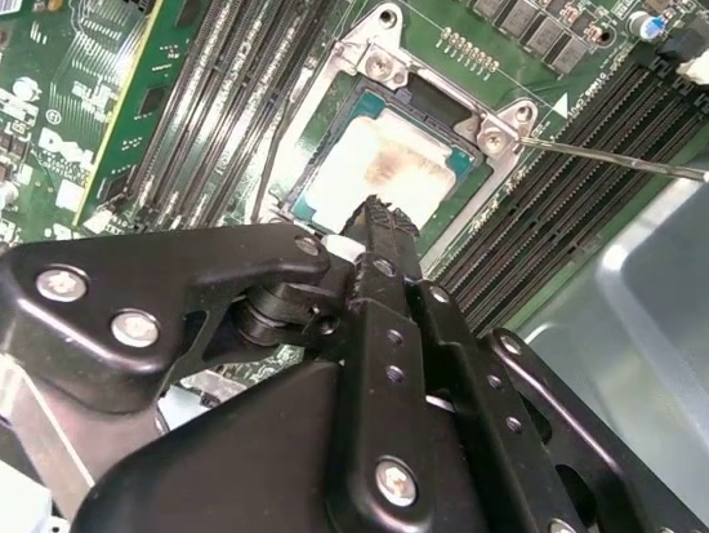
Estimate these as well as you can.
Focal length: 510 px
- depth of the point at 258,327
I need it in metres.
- It's roughly 0.107 metres from the lens.
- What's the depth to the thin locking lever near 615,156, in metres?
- About 0.179 metres from the camera.
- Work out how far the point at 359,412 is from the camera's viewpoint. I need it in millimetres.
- Looks like 70 millimetres.
